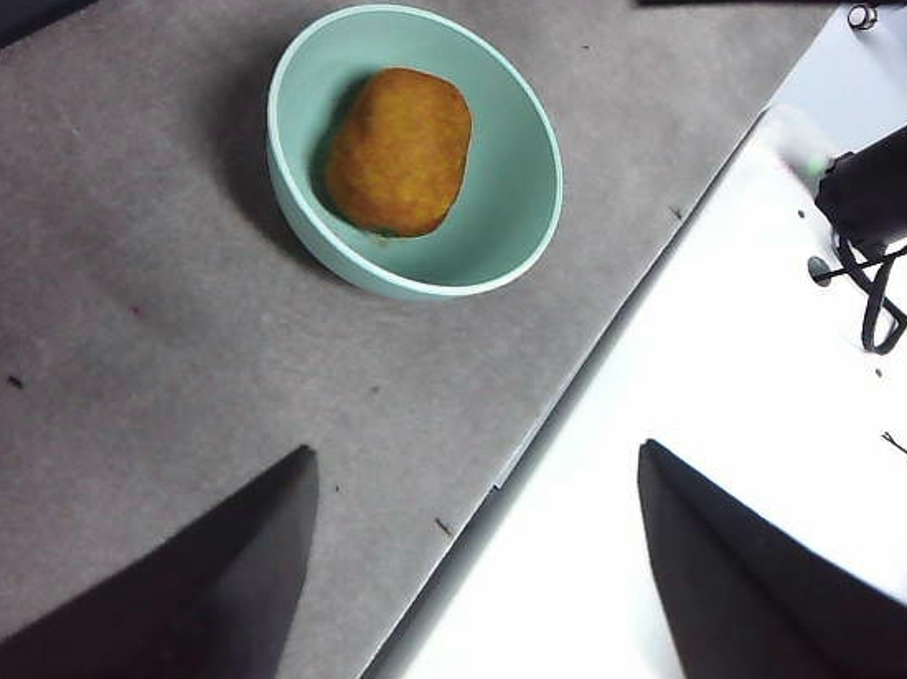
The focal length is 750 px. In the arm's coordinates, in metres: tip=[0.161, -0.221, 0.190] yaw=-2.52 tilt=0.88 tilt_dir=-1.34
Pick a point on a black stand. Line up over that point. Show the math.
Black stand: at (897, 185)
Where the gripper would land: (279, 556)
Error right in the picture: about 0.306 m
Error up in the picture: about 0.200 m
Picture right, in the arm's axes = (cos(yaw), sin(yaw)) = (cos(-2.52), sin(-2.52)) = (-0.813, -0.582)
Picture up, in the arm's axes = (-sin(yaw), cos(yaw)) = (0.582, -0.813)
Move = error right * picture right + error up * picture up = 0.306 * (-0.813, -0.582) + 0.200 * (0.582, -0.813) = (-0.132, -0.341) m
Target = tip + move = (0.161, -0.221) + (-0.132, -0.341) = (0.029, -0.562) m
Distance to move = sqrt((-0.132)^2 + (-0.341)^2) = 0.366 m
Lined up already (within 0.02 m)? 0.366 >= 0.02, so no
